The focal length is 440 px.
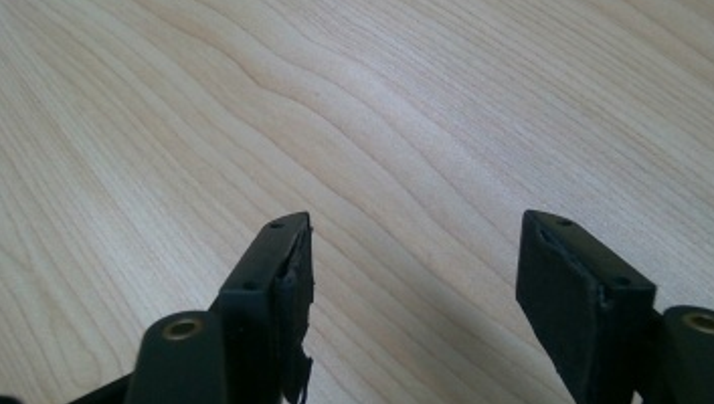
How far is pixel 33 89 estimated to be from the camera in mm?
192

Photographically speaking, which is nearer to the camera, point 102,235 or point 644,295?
point 644,295

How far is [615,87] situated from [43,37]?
23.7 centimetres

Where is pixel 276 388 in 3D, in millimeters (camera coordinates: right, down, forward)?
(-13, 30, 71)

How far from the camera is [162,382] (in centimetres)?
5.6

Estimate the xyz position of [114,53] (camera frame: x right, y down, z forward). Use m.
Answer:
(-0.102, -0.063, 0.192)

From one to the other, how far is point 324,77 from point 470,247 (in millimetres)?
85

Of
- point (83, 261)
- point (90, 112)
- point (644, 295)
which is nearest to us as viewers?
point (644, 295)

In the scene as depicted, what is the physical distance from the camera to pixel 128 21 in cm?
19.7

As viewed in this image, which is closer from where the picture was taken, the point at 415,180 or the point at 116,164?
the point at 415,180

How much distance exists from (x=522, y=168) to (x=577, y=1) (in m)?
0.074

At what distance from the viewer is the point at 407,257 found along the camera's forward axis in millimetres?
143

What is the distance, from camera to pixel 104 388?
0.066 m

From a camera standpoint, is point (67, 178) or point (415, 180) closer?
point (415, 180)

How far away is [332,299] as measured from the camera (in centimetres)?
14.2

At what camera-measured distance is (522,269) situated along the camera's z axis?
0.096 meters

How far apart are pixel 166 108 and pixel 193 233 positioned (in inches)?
2.17

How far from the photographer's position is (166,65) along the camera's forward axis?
185 mm

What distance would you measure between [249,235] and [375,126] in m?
0.059

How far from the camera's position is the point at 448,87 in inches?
6.37

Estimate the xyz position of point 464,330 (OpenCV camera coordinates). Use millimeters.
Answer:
(33, 40, 133)

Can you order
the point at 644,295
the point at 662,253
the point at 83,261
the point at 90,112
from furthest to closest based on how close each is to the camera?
the point at 90,112
the point at 83,261
the point at 662,253
the point at 644,295

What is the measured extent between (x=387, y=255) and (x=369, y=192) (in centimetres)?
2.3
